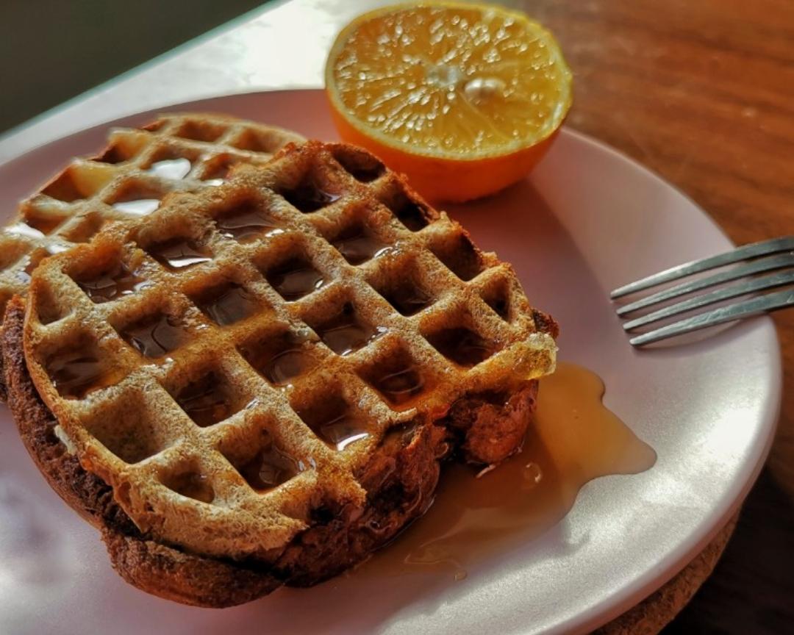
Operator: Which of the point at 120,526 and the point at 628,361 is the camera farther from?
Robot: The point at 628,361
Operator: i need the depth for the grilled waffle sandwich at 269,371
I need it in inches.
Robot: 11 inches
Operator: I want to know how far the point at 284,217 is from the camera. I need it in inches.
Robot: 12 inches
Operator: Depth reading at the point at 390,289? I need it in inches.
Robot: 12 inches
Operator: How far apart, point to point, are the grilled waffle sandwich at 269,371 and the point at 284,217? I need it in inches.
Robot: 2 inches
